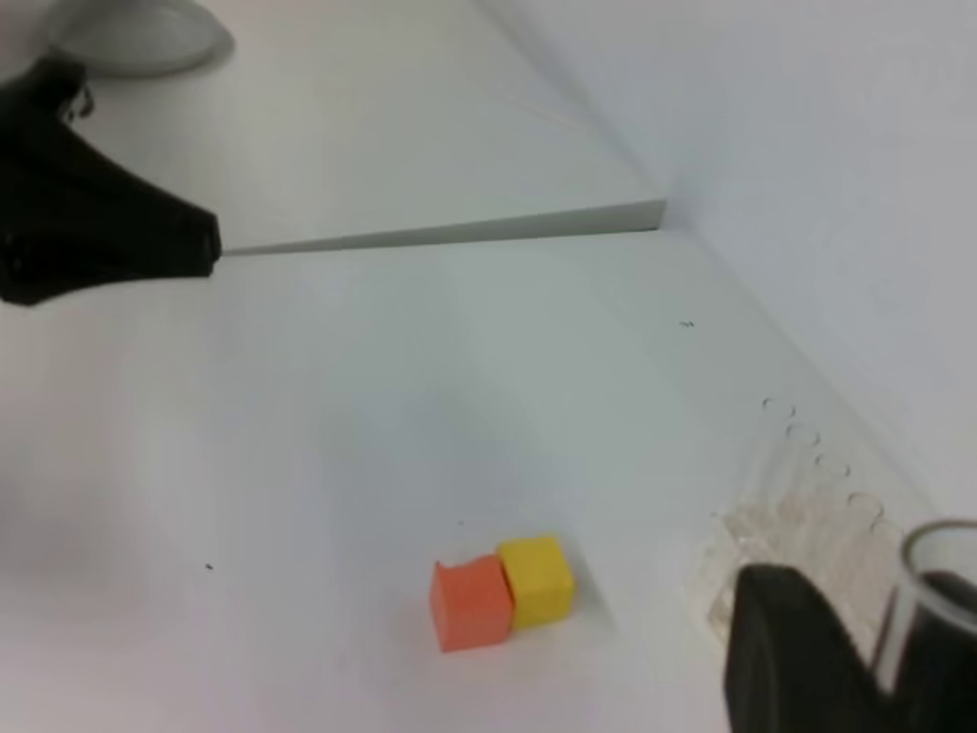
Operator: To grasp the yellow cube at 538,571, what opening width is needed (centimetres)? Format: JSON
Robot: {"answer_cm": 3.7}
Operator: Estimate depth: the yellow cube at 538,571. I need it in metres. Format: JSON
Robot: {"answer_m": 0.542}
